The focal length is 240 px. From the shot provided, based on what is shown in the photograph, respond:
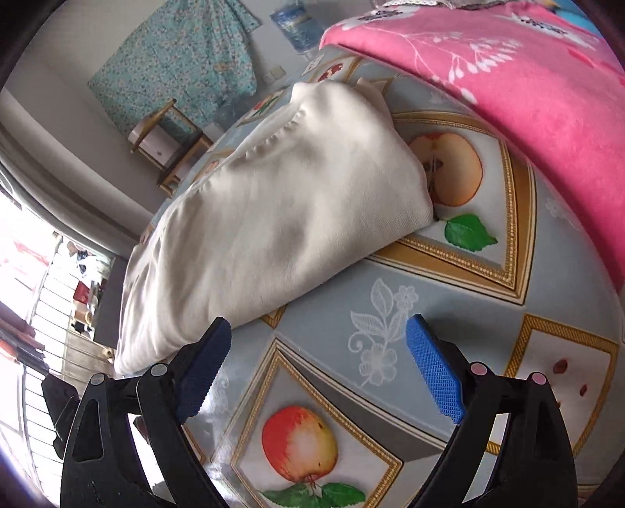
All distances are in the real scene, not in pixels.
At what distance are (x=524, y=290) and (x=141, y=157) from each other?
2.164 metres

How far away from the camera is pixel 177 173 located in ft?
4.811

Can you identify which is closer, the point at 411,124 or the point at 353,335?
the point at 353,335

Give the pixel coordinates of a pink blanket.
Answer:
(527, 86)

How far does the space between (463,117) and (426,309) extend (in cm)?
14.7

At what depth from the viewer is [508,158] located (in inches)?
4.23

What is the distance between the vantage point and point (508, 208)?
9.9 cm

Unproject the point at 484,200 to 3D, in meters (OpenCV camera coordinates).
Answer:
(0.094, -0.032, 0.110)

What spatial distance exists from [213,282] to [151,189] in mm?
1791

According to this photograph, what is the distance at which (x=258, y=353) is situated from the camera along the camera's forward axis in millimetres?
160

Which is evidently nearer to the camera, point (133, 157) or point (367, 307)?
point (367, 307)

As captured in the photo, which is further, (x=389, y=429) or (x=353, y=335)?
(x=353, y=335)

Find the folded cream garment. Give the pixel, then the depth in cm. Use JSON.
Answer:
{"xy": [281, 211], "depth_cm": 17.5}

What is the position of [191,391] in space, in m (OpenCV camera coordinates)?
(-0.045, 0.048, 0.067)

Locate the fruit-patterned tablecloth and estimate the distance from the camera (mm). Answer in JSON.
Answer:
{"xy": [410, 274], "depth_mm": 128}

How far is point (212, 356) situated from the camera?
87 mm

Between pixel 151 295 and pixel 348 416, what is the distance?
0.257 meters

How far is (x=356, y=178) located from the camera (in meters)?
0.145

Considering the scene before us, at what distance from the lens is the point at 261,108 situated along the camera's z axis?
44.2 centimetres

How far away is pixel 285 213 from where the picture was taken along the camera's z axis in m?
0.171
